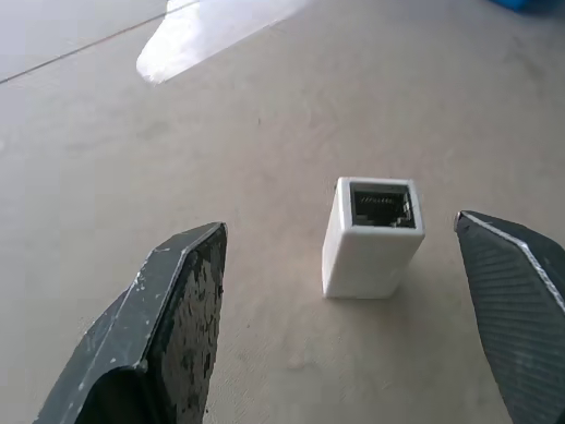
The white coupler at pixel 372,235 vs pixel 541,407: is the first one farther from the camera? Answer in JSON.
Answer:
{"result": true}
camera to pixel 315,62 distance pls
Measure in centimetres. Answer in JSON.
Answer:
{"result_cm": 19.0}
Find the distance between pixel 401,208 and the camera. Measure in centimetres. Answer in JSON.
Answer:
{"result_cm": 10.4}
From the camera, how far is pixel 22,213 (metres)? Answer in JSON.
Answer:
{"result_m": 0.137}
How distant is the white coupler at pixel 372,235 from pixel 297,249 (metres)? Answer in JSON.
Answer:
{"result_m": 0.040}
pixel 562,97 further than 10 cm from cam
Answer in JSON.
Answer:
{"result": true}
